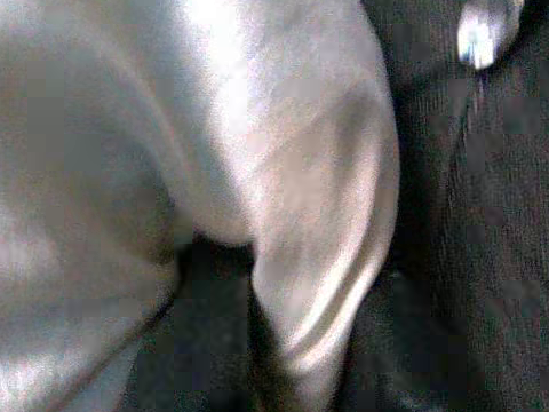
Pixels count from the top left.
From where the picture was taken, the point at (x=201, y=349) is about 0.061m away.
From the lens, the point at (x=220, y=335) is about 0.062m away.
From where the picture was taken, the point at (x=351, y=153) is about 0.068m away.
A straight line from the point at (x=356, y=375) to the point at (x=184, y=372) would be 0.023m long.
The point at (x=344, y=388) lies at roughly 0.071m from the camera.
